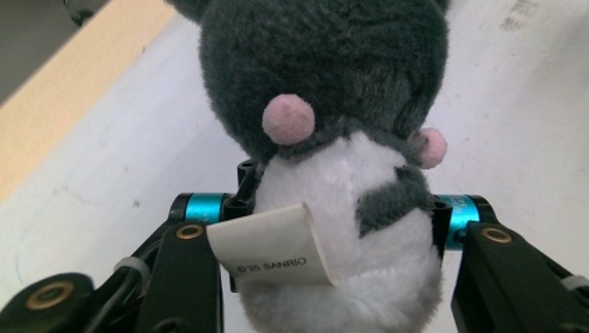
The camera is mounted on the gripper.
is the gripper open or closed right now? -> closed around the toy
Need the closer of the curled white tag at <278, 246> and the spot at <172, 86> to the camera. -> curled white tag at <278, 246>
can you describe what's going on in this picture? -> a black gripper with shiny blue parts is holding a soft grey and white plush toy from both sides. the toy has a cloth tag sticking out, and behind it is a pale surface with a light wooden strip along the left.
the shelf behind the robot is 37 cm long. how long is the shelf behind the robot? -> 37 cm
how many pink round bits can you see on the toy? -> there are two pink round bits on it.
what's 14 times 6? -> 14 times 6 is 84.
